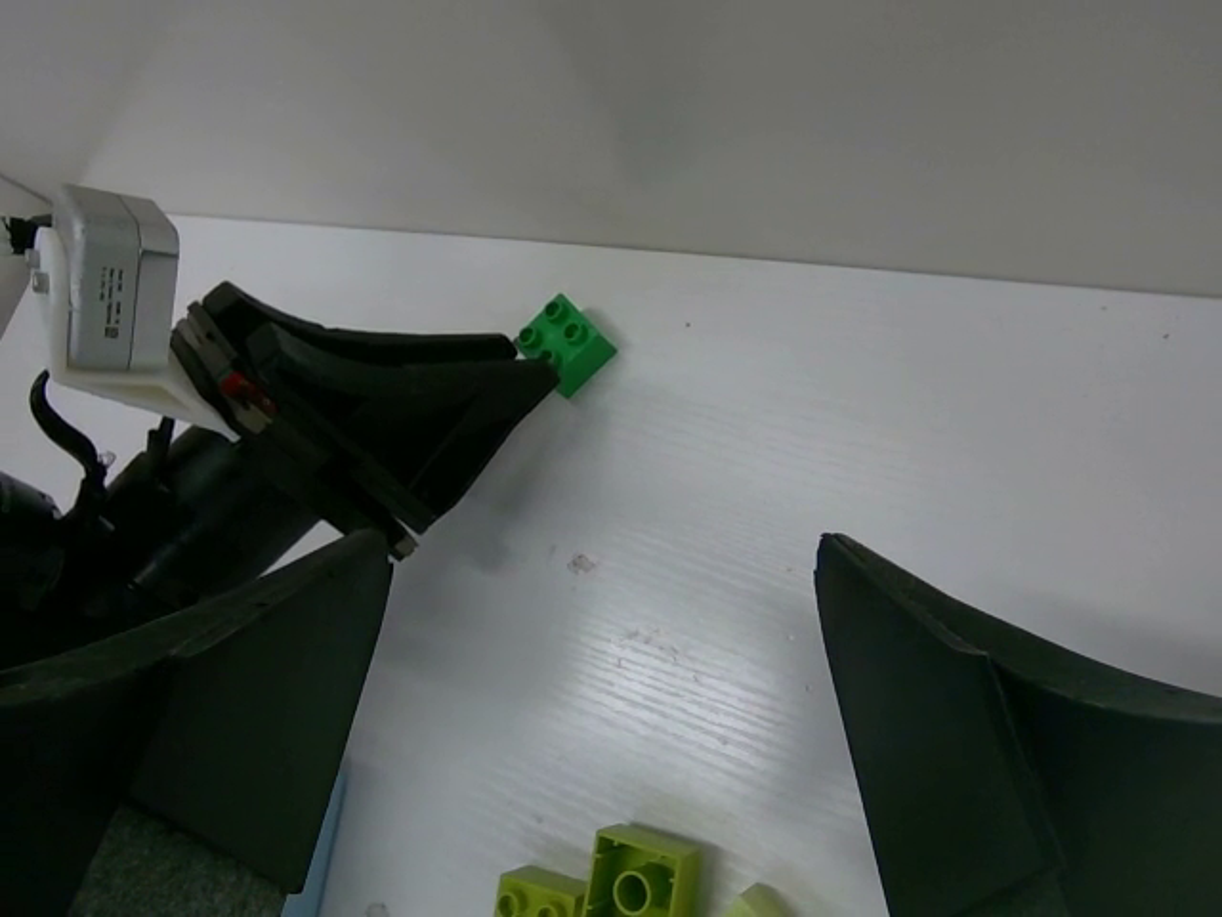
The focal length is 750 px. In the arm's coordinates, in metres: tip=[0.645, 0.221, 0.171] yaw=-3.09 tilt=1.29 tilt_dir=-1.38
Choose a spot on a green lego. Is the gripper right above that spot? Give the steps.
Green lego: at (562, 339)
Where the gripper would land: (780, 643)
Error right in the picture: about -0.079 m
Error up in the picture: about 0.129 m
Picture right, in the arm's axes = (cos(yaw), sin(yaw)) = (cos(-3.09), sin(-3.09)) = (-0.999, -0.052)
Picture up, in the arm's axes = (-sin(yaw), cos(yaw)) = (0.052, -0.999)
Move = error right * picture right + error up * picture up = -0.079 * (-0.999, -0.052) + 0.129 * (0.052, -0.999) = (0.086, -0.125) m
Goal = tip + move = (0.645, 0.221) + (0.086, -0.125) = (0.731, 0.096) m
Distance to move = sqrt(0.086^2 + (-0.125)^2) = 0.152 m
Lined up (within 0.02 m)? 0.152 >= 0.02, so no
